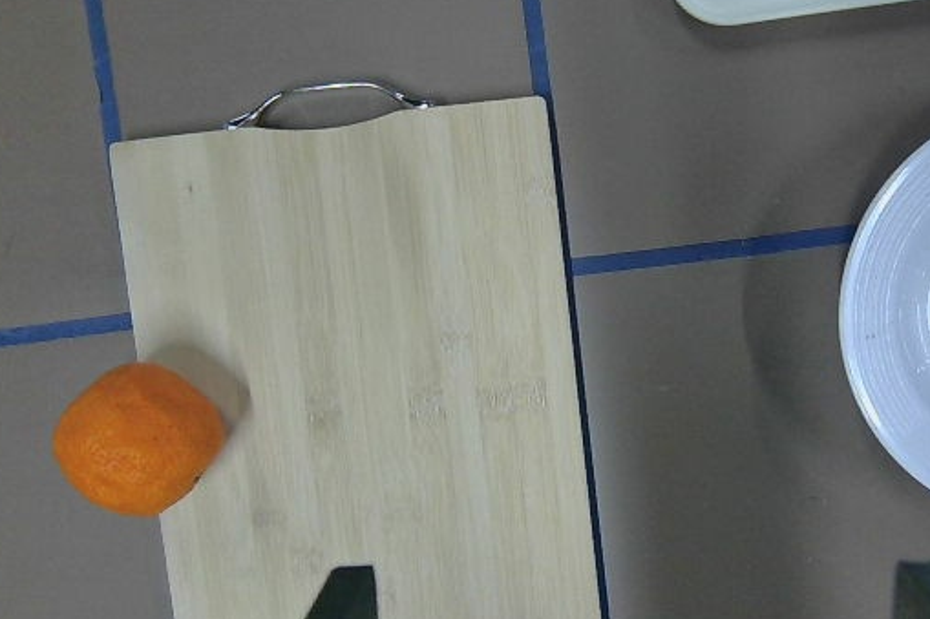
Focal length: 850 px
### Does the orange at (137, 439) need moving right or left to be centred horizontally in the frame?
right

### Is the 4.3 inches finger gap wide enough to fit the orange at (137, 439)? (Y/N)
Y

